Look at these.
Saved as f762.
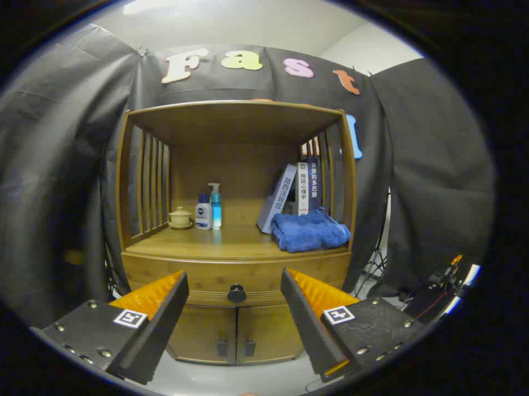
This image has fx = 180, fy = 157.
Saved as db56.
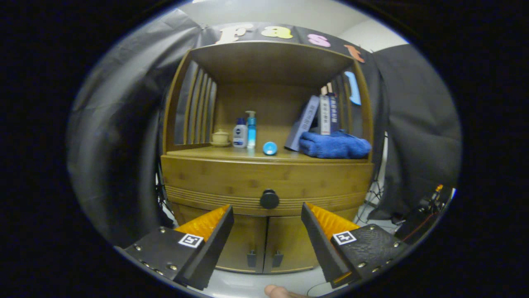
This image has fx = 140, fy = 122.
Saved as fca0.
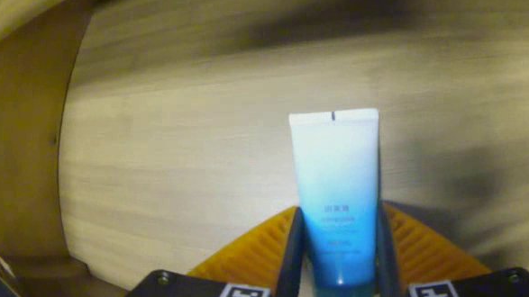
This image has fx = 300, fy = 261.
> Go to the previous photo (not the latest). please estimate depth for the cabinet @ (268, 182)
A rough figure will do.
About 0.27 m.
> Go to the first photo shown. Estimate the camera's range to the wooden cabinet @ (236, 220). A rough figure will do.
About 0.70 m.
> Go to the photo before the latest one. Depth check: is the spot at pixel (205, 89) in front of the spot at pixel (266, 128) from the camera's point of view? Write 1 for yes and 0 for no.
1
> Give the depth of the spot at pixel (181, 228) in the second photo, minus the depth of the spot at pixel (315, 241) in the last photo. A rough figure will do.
-0.05 m.
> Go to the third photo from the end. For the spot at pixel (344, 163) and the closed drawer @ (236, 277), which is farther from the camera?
The spot at pixel (344, 163).
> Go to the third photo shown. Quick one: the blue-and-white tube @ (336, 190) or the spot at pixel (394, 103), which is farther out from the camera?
The spot at pixel (394, 103).
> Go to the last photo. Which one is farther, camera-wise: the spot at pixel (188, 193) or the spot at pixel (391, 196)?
The spot at pixel (188, 193).
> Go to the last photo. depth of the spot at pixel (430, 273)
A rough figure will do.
About 0.08 m.
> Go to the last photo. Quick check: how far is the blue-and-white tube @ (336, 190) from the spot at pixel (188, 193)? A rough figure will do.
About 0.10 m.
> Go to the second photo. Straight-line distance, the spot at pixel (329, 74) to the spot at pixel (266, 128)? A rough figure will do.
About 0.40 m.
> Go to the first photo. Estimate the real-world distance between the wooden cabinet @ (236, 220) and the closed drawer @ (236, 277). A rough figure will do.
About 0.38 m.
